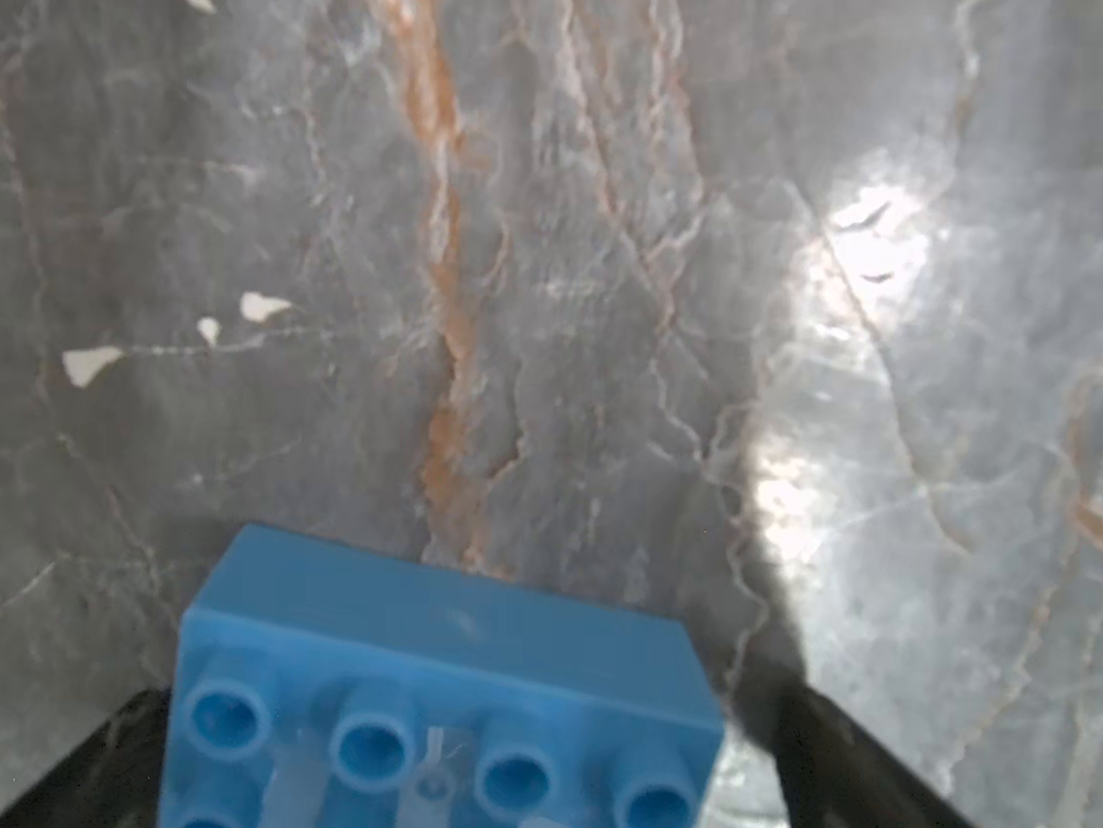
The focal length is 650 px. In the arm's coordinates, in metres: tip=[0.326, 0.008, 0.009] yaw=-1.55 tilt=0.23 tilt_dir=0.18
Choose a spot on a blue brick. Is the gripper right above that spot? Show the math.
Blue brick: pixel (448, 738)
Going straight down, the gripper lands at: (491, 720)
Error right in the image: about -0.005 m
Error up in the image: about 0.014 m (measured parallel to the ground, though from here the point appears below the landing spot)
Image right, in the arm's axes = (cos(yaw), sin(yaw)) = (cos(-1.55), sin(-1.55)) = (0.021, -1.000)
Image up, in the arm's axes = (-sin(yaw), cos(yaw)) = (1.000, 0.021)
Move = error right * image right + error up * image up = -0.005 * (0.021, -1.000) + 0.014 * (1.000, 0.021) = (0.014, 0.005) m
Target = tip + move = (0.326, 0.008) + (0.014, 0.005) = (0.340, 0.013) m
Length of the move = sqrt(0.014^2 + 0.005^2) = 0.015 m
Lined up (within 0.02 m)? 0.015 < 0.02, so yes
